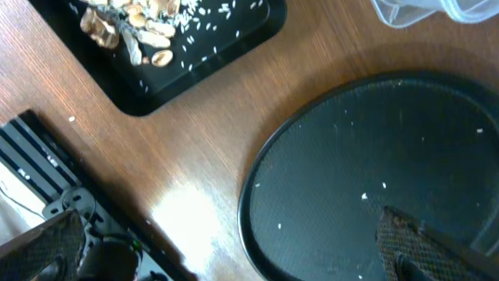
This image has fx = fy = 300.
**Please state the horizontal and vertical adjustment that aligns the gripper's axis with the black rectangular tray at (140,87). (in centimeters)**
left by 10.2, then down by 4.3

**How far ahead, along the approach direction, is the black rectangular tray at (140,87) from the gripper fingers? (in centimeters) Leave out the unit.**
23.8

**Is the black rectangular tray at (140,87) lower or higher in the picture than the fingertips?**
Higher

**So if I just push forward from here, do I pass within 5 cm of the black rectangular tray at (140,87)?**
Nope

